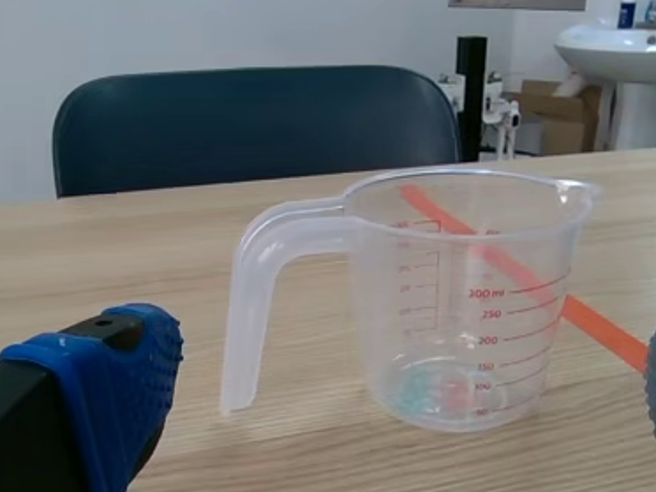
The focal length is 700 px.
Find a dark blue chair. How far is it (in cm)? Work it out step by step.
Location: (256, 124)
Edge pixels: (52, 139), (453, 105)
Apparent size = sqrt((453 - 52)^2 + (139 - 105)^2) = 402 px
Physical size: about 43.0 cm
Depth = focal length * physical size / apparent size = 700 * 43.0 / 402 = 74.9 cm
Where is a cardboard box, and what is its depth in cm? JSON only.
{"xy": [552, 104], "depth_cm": 254.4}
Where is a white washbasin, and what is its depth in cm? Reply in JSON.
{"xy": [651, 44], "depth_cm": 224.8}
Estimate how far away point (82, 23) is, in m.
1.325
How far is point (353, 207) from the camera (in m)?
0.269
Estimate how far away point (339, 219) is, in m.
0.245
